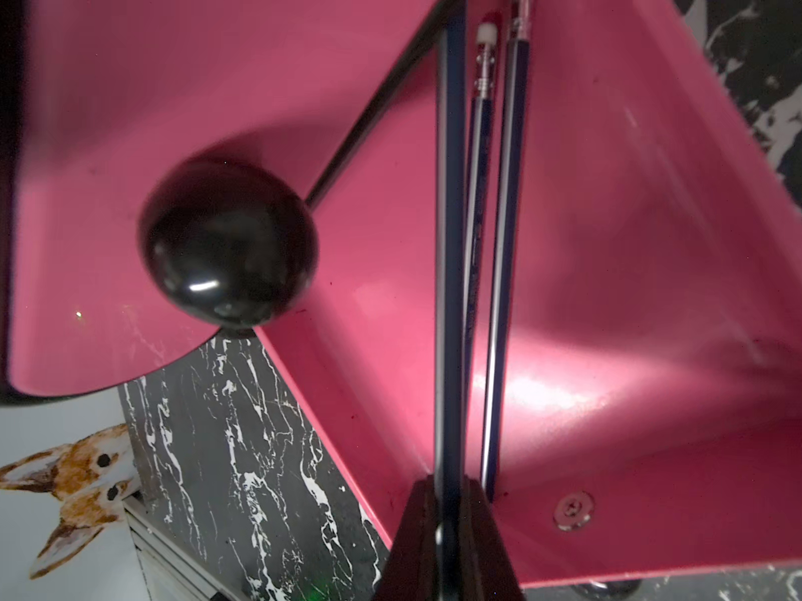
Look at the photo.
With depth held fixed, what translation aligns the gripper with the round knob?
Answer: left: 1.5 inches, up: 2.9 inches
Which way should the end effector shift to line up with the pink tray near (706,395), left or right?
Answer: right
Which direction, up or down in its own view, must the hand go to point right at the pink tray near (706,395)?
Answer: up
